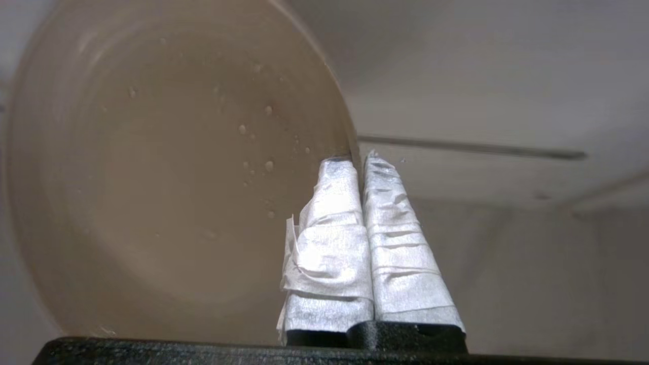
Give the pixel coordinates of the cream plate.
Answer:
[167, 173]

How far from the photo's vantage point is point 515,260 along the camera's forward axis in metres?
0.493

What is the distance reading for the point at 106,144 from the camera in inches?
6.63

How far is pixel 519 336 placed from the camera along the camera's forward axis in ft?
1.555

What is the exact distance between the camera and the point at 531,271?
1.605 feet
